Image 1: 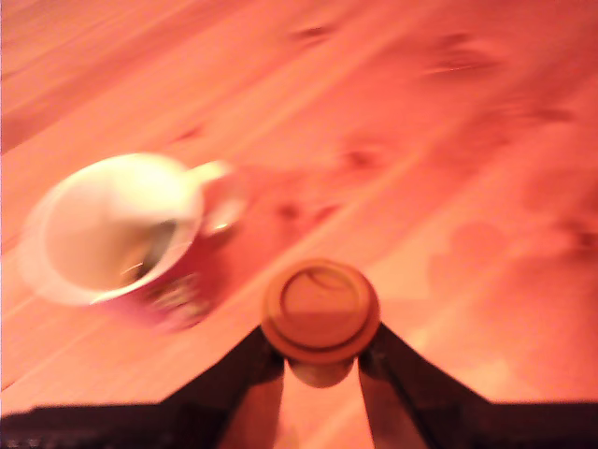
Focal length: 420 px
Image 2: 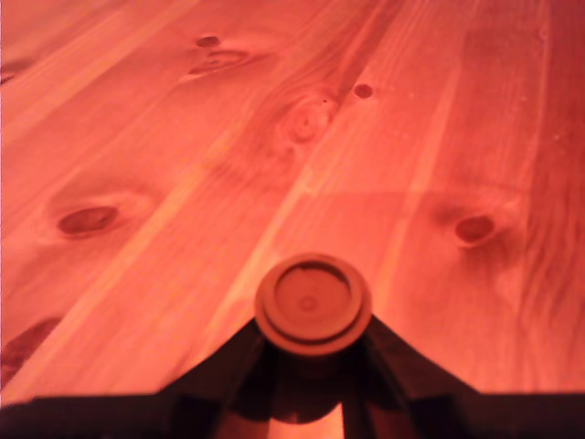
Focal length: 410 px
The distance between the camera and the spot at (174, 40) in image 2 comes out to 264 mm.
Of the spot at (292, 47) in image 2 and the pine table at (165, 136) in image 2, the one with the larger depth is the spot at (292, 47) in image 2.
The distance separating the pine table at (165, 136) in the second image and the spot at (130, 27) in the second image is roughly 125 mm.
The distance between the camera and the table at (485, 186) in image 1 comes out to 303 mm.
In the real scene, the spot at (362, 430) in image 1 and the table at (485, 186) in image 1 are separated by 186 mm, point to point.
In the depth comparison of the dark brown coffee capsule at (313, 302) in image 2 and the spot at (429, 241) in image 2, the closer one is the dark brown coffee capsule at (313, 302) in image 2.
